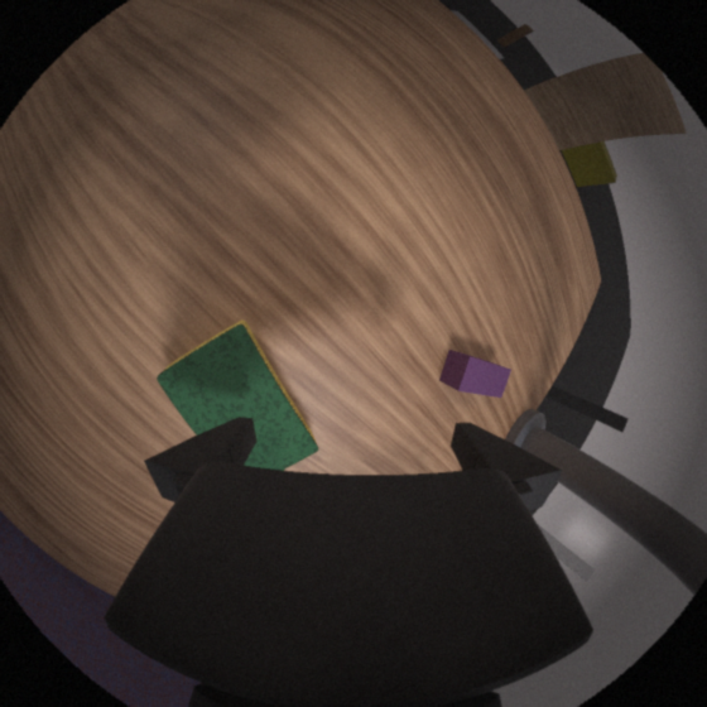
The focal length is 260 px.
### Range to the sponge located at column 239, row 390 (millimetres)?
146 mm

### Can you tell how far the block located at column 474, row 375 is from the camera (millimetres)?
208 mm

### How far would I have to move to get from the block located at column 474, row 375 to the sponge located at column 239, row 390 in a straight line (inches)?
7 in

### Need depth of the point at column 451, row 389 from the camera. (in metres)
0.24 m

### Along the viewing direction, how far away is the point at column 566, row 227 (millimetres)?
265 mm

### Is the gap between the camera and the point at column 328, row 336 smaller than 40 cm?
yes

